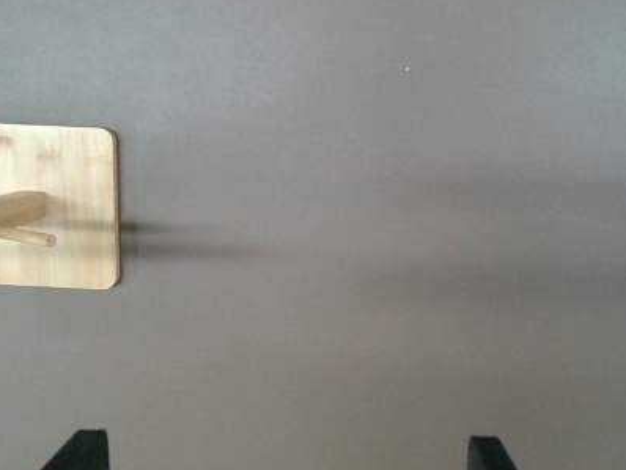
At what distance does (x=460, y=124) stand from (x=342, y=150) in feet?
0.381

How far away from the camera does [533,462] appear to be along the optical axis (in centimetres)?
65.3

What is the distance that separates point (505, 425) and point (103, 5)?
58.5 cm

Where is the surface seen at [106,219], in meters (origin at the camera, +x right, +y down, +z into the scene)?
(-0.203, -0.015, 0.602)

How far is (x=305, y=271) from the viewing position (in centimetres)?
61.7

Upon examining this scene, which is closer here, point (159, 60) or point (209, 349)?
point (159, 60)

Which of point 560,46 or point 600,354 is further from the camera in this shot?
point 600,354

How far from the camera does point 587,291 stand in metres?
0.614

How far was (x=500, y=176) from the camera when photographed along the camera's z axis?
594 millimetres

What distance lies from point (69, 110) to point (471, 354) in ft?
1.539

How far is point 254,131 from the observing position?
59.1cm

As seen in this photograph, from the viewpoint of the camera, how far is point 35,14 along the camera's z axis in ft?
1.885

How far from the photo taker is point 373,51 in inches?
22.57

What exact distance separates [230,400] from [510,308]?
0.307 m

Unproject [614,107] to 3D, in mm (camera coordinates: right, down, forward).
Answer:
(290, -123, 578)

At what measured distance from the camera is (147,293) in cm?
62.5

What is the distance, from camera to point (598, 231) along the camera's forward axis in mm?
602

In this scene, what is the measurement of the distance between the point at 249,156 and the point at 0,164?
0.788 ft

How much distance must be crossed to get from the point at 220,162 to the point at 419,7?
238 millimetres

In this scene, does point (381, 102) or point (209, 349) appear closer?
point (381, 102)

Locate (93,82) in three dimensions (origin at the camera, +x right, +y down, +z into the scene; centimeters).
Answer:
(-20.9, -14.6, 58.5)
